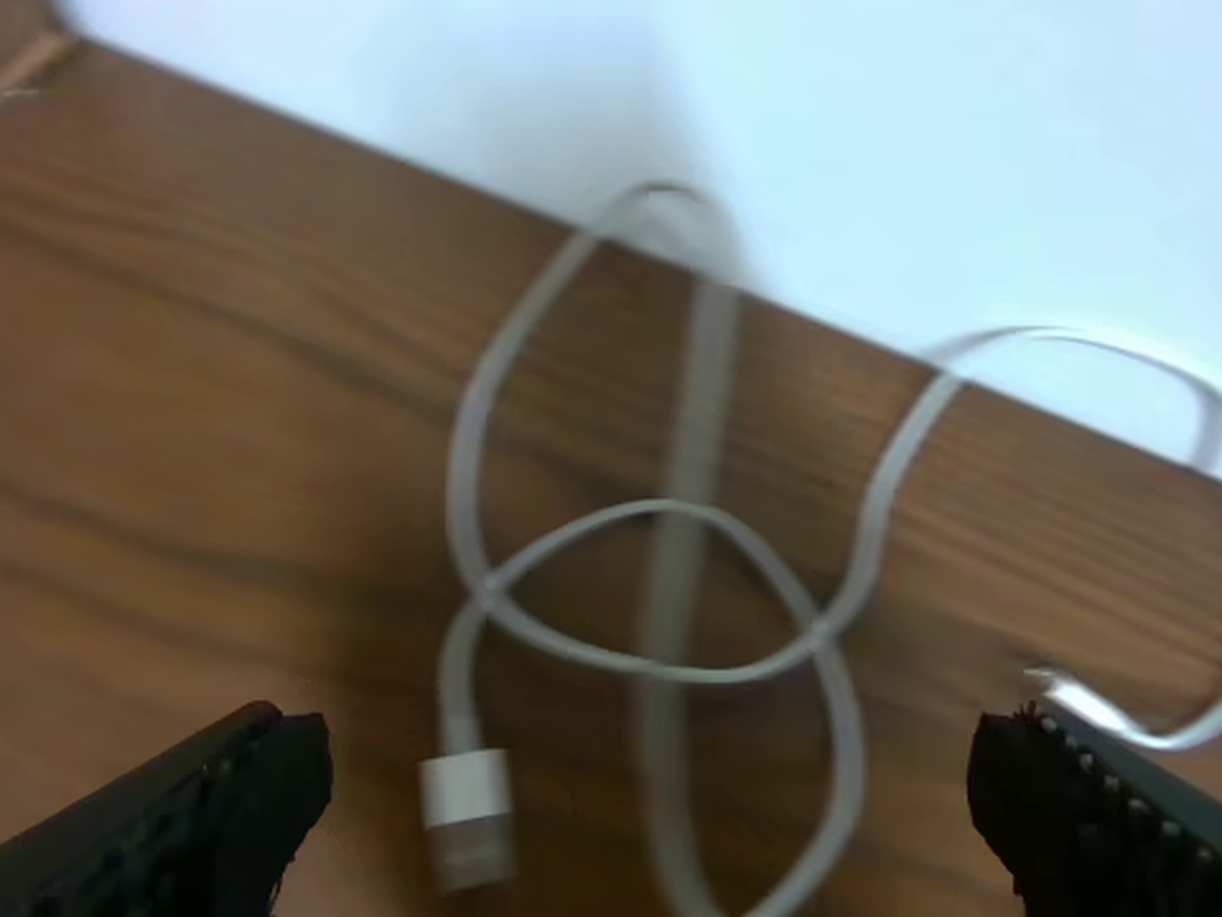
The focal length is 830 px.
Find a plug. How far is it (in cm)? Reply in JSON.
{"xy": [464, 778], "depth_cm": 18.2}
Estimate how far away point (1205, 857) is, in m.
0.06
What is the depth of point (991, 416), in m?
0.25
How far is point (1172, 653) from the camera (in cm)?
22.4
